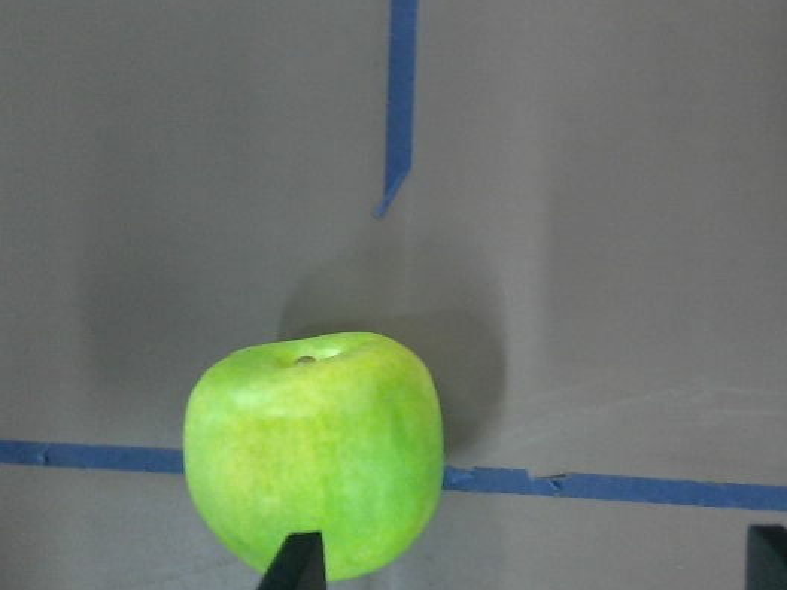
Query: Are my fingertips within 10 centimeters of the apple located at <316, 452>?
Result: yes
